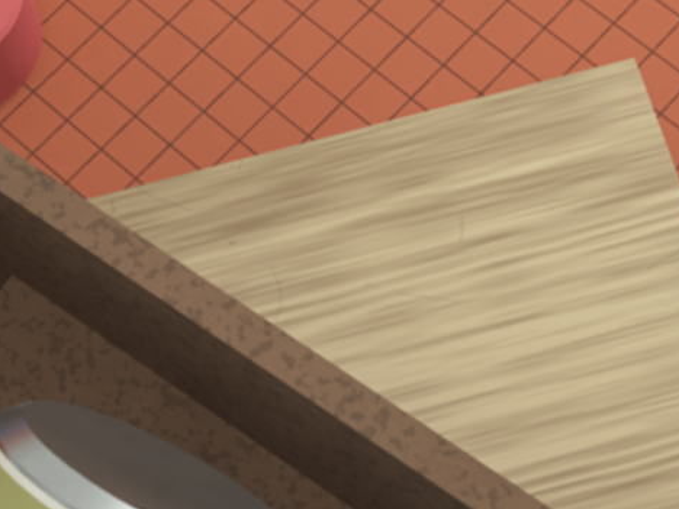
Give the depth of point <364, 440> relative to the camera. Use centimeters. 37.7
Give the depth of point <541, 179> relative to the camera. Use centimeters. 47.7
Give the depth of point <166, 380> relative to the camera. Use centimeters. 45.6
